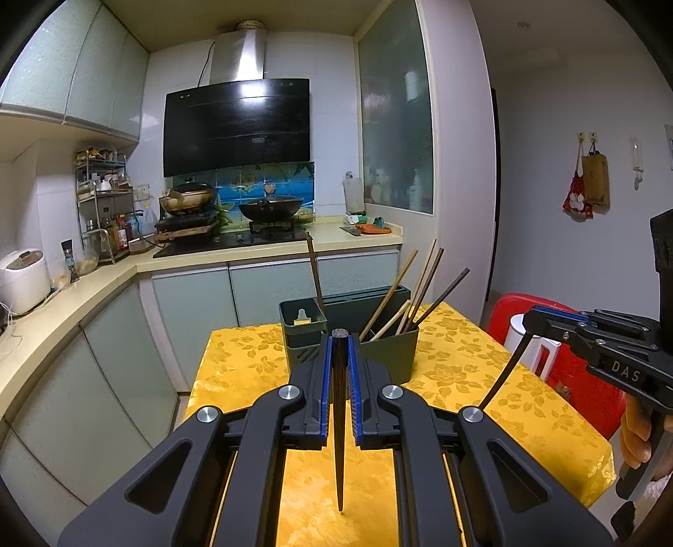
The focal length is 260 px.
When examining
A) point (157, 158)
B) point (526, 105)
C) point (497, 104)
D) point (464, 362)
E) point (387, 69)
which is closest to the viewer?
point (464, 362)

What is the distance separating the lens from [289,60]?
1182mm

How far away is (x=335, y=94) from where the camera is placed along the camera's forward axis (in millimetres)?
1337

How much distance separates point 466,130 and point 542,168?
1328mm

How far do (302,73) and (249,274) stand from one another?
129.6cm

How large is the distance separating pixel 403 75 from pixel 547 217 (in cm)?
153.9

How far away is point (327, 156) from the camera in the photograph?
1468 mm

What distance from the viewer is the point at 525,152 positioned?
151.5 cm

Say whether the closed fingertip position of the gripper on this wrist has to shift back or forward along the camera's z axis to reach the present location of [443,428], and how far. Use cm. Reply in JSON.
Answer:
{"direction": "back", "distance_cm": 6.4}

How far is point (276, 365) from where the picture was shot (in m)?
0.492

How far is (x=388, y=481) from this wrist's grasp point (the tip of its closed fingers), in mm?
262

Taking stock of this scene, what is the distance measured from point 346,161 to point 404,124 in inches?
23.48

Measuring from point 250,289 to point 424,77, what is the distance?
1.118 meters

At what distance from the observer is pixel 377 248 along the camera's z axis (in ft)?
3.714

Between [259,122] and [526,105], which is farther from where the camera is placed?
[526,105]

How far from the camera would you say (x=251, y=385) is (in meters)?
0.435

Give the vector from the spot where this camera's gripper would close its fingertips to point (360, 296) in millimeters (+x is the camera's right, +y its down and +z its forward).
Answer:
(39, -9, 276)

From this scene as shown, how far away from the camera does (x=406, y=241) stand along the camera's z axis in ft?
3.626

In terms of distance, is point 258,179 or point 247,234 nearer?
point 247,234

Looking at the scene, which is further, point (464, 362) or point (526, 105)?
point (526, 105)

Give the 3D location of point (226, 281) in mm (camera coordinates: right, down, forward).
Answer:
(-448, 7, 1004)

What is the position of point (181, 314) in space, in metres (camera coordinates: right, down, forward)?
(-0.679, 0.151, 0.992)

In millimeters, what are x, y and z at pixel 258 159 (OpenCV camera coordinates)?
(-420, -653, 1260)

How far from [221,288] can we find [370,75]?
141.5 cm

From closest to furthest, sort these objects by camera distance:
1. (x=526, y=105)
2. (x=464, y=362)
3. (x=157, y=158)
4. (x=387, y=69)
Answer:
1. (x=464, y=362)
2. (x=387, y=69)
3. (x=157, y=158)
4. (x=526, y=105)

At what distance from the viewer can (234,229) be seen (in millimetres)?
1370

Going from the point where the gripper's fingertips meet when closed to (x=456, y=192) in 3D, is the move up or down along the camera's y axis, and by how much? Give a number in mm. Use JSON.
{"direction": "up", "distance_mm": 351}
